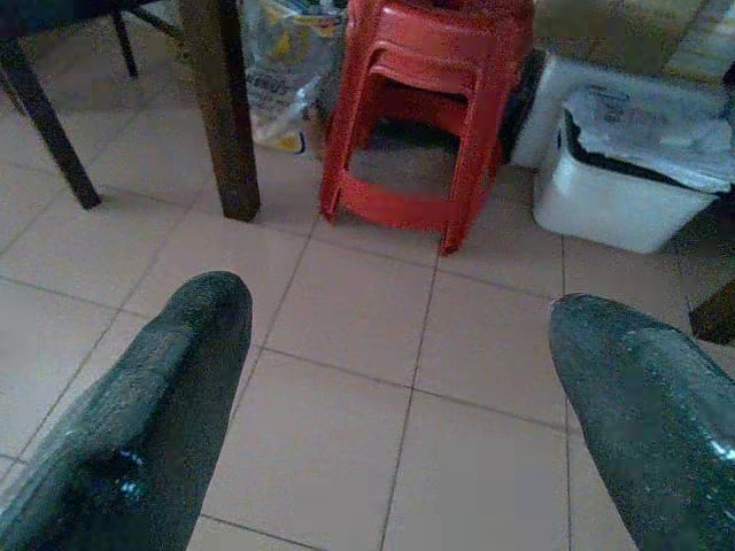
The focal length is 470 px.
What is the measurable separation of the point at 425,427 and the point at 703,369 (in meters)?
0.763

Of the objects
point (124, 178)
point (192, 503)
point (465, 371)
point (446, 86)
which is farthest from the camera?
point (124, 178)

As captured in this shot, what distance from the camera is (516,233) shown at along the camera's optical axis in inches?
41.56

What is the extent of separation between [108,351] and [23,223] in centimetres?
35.4

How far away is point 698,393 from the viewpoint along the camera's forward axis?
62mm

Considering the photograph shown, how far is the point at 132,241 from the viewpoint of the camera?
36.27 inches

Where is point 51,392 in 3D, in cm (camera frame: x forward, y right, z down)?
(74.7, -51.4, 19.2)

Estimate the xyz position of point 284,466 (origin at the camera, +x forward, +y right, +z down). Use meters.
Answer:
(0.725, -0.134, 0.302)

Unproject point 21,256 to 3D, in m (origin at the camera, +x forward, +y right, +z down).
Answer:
(0.877, -0.659, -0.031)

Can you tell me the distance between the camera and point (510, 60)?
719mm

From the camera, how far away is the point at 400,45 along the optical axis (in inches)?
27.45

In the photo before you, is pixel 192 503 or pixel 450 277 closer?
pixel 192 503

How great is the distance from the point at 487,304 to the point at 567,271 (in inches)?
8.61

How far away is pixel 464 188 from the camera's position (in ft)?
2.829

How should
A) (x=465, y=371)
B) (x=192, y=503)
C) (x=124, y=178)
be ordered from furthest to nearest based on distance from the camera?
(x=124, y=178), (x=465, y=371), (x=192, y=503)

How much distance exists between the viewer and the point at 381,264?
0.962 m

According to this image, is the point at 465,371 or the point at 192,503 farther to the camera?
the point at 465,371

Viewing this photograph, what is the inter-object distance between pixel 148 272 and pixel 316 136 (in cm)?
48.2

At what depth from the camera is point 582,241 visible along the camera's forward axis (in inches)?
42.01

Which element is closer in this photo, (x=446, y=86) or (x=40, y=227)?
(x=446, y=86)

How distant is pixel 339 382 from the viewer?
0.813 meters

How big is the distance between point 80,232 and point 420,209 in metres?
0.671

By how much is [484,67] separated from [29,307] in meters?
0.872
